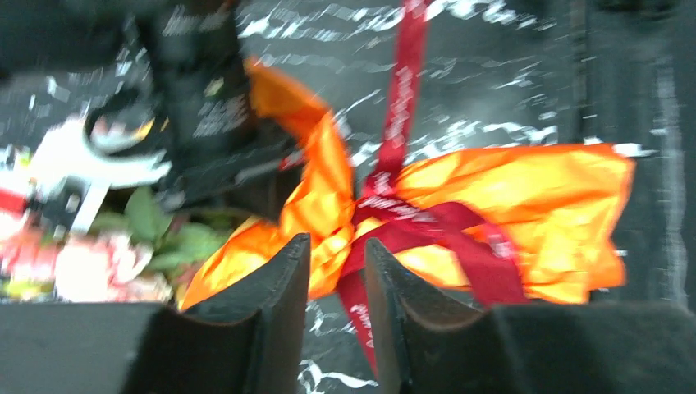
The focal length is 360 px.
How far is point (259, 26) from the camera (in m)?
0.346
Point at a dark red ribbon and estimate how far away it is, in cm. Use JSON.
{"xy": [416, 227], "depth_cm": 25.3}
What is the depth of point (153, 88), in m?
0.194
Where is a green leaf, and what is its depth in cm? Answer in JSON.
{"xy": [148, 219], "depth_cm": 25.8}
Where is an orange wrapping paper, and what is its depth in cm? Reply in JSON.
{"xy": [549, 190], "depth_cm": 24.6}
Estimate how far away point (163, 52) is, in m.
0.178
